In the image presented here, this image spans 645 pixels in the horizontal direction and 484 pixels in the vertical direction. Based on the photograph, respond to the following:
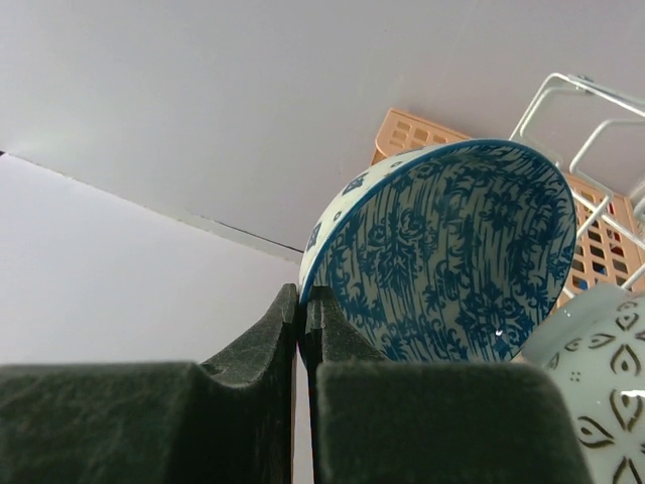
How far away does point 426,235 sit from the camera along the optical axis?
0.585 feet

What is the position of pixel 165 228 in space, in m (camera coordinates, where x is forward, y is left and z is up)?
(0.685, 0.275, 0.027)

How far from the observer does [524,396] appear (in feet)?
0.107

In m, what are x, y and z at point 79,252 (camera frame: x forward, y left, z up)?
(0.623, 0.388, -0.014)

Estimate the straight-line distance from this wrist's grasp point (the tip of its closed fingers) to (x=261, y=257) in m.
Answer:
0.544

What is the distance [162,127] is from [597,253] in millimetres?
559

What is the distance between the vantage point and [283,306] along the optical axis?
4.70 inches

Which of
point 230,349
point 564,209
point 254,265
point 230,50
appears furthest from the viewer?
point 254,265

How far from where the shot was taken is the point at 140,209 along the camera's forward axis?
2.301 ft

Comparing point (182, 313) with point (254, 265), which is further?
point (254, 265)

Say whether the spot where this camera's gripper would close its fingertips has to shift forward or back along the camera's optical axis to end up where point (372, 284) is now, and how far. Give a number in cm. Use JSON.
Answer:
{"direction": "forward", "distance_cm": 2.6}

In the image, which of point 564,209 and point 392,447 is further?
point 564,209

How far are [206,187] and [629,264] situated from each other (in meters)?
0.553

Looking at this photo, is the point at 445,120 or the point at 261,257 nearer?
the point at 445,120

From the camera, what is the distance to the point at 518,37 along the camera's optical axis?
36.1 cm

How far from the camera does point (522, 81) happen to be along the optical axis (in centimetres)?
38.6

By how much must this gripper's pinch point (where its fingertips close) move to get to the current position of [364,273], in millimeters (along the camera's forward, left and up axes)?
(23, -24, 5)

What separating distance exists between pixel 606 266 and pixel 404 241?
275mm

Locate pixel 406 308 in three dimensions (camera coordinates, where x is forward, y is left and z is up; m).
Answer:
(0.185, -0.038, -0.030)

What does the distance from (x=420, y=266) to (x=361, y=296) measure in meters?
0.032

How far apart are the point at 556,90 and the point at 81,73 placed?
0.594 metres

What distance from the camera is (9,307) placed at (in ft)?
1.796

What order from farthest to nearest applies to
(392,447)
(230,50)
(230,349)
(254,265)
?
1. (254,265)
2. (230,50)
3. (230,349)
4. (392,447)

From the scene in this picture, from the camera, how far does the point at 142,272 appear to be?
621mm

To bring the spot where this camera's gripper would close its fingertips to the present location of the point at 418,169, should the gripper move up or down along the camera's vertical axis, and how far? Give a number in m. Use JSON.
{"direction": "up", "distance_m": 0.048}

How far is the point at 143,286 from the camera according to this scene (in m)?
0.606

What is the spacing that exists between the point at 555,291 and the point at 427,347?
0.064 metres
